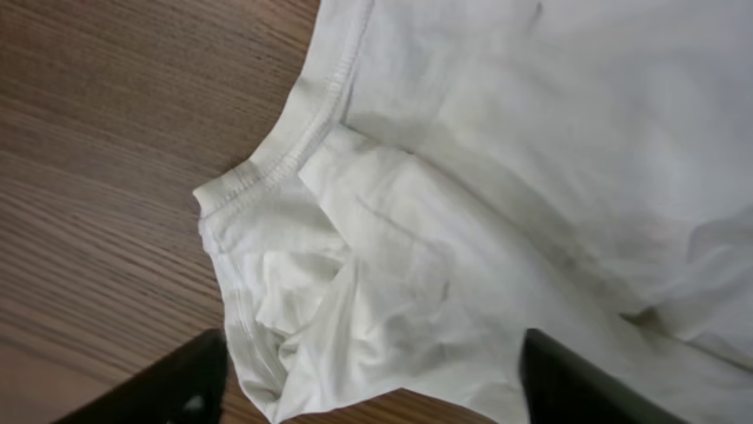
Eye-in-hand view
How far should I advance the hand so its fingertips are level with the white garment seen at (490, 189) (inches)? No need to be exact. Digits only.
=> 4
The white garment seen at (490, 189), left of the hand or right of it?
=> right
